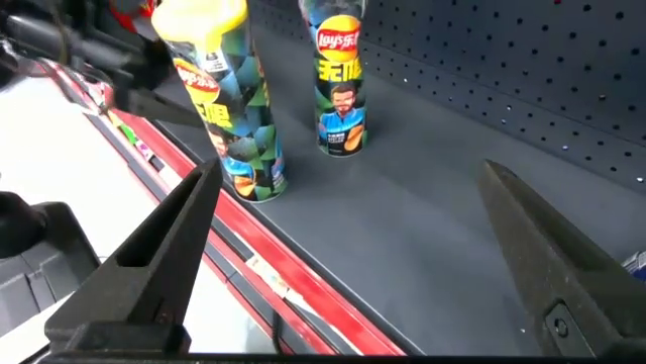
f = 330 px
Along the viewing direction, how far away is the spot at pixel <567, 201> (cm)?
Answer: It's 34.8cm away.
Along the viewing direction, how far away is the spot at pixel <473, 330> (cm)?
Answer: It's 27.6cm away.
Along the viewing direction, how far away is the spot at pixel <268, 194> (cm)?
Answer: It's 37.1cm away.
Along the viewing direction, how far away is the spot at pixel <517, 346> (cm)?
Answer: It's 26.6cm away.
